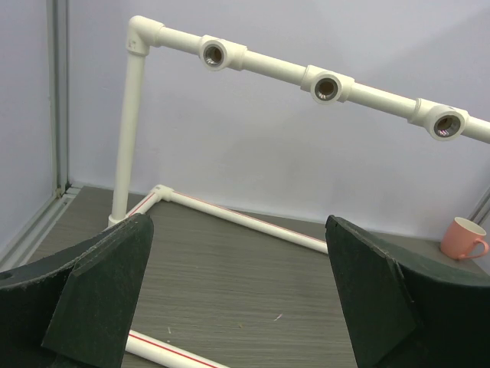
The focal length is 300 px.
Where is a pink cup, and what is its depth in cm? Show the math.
Position in the image: (464, 238)
Edge pixels: (457, 259), (475, 224)
Size in the image = sqrt((475 - 457)^2 + (259 - 224)^2) = 39 px
Real size ≈ 11.5 cm
Depth = focal length * real size / size in the image = 300 * 11.5 / 39 = 88.5 cm
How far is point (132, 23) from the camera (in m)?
0.409
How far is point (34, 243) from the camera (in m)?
0.535
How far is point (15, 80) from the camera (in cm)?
49.0
